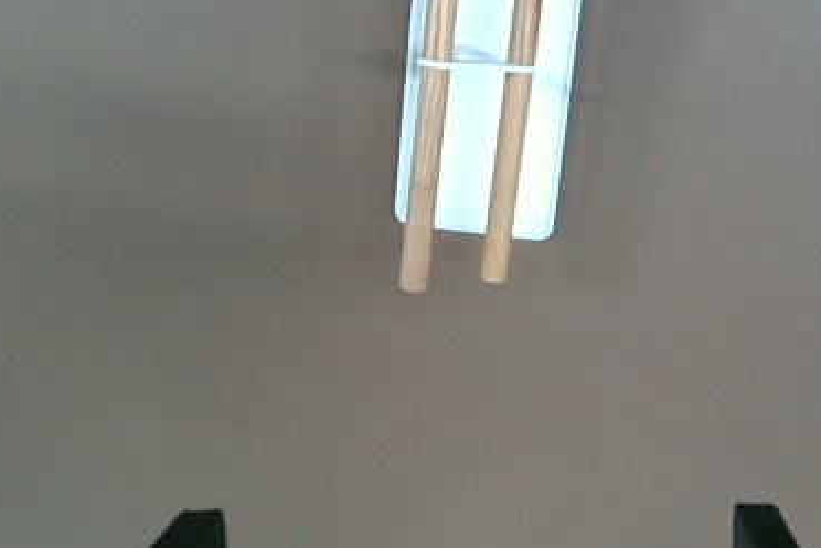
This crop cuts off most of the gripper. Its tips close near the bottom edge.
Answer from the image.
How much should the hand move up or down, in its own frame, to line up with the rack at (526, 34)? It's 0.123 metres up.
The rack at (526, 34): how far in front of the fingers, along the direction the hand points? I'd say 0.291 metres.
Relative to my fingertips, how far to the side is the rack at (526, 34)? 0.003 metres right, roughly.
